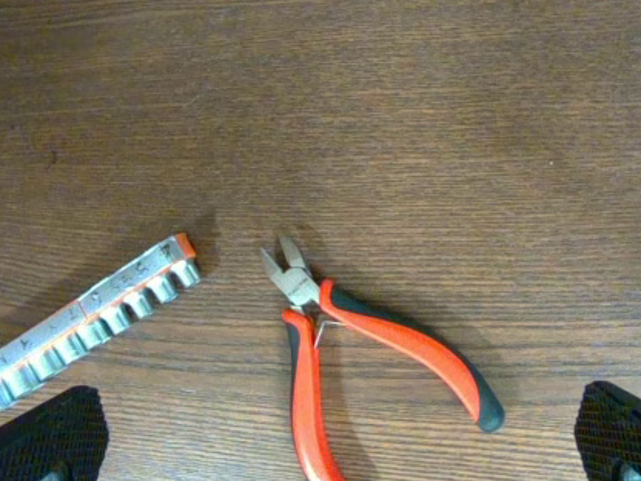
### Depth of the spot at pixel [267, 432] from the viewer?
20.7 centimetres

### Which one is more distant from the lens: the spot at pixel [37, 196] or the spot at pixel [567, 122]?
the spot at pixel [37, 196]

### how far away is the spot at pixel [364, 326] from the camera in this shot
18.9 centimetres

### So how far away from us is the spot at pixel [387, 449] in this picture?
19.4 centimetres

### Say the depth of the spot at pixel [350, 215].
20.8 centimetres

### For this image, determine the depth of the spot at pixel [57, 359].
22.0 centimetres

